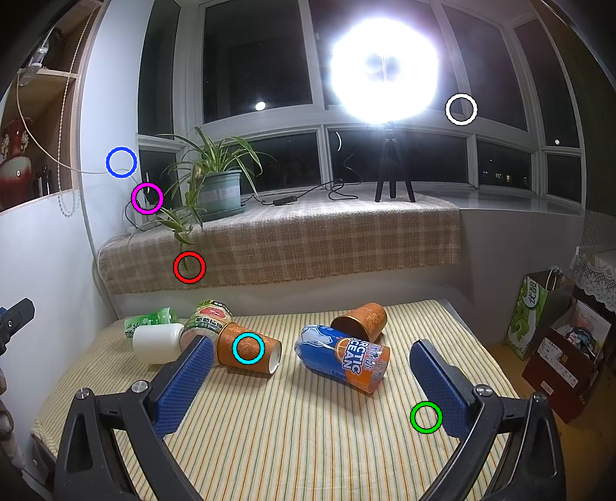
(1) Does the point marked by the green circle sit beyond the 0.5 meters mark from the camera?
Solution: no
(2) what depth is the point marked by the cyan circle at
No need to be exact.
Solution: 0.31 meters
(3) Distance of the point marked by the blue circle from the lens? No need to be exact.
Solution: 0.56 meters
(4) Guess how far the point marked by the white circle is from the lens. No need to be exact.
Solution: 0.97 meters
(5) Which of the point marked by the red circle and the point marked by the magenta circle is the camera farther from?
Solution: the point marked by the magenta circle
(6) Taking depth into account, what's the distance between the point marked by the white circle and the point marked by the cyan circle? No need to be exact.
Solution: 1.61 meters
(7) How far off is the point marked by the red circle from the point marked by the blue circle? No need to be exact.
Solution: 0.52 meters
